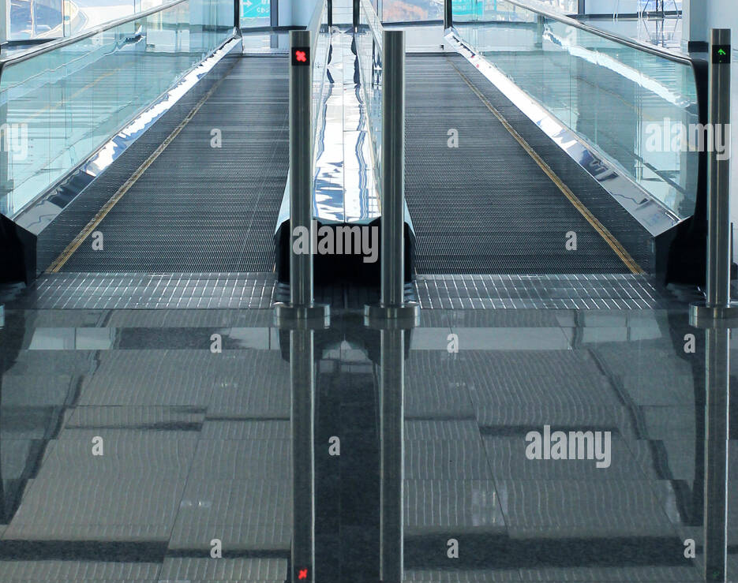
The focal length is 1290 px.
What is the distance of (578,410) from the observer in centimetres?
394

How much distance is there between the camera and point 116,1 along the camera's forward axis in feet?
71.5

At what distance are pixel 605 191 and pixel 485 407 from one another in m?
3.59

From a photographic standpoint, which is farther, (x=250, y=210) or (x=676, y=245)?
(x=250, y=210)

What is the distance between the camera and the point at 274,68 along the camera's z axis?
16.2 m

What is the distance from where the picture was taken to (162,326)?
16.3 feet

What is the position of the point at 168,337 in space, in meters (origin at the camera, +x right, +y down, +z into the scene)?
(-0.75, 0.17, 4.81)

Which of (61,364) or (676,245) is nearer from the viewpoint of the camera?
(61,364)

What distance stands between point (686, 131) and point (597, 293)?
2.82ft

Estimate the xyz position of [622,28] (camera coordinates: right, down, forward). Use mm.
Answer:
(4347, -4525, 22154)

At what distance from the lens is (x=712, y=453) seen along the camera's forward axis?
3568 mm

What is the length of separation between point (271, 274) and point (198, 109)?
641 centimetres

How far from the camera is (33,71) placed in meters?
6.02

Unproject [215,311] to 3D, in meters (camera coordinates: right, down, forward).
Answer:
(-0.62, 0.08, 5.21)

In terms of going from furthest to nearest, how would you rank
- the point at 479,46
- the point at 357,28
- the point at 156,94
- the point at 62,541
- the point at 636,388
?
the point at 357,28
the point at 479,46
the point at 156,94
the point at 636,388
the point at 62,541

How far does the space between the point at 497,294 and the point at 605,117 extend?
2139mm

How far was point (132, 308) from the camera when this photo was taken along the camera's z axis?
17.3ft

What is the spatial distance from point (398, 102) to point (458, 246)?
156cm

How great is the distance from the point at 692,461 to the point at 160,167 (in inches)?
232

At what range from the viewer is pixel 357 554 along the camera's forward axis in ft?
9.73

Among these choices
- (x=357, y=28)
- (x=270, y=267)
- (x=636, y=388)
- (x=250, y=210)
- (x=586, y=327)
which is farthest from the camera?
(x=357, y=28)

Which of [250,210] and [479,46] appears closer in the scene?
[250,210]

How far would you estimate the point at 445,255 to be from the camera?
6303mm
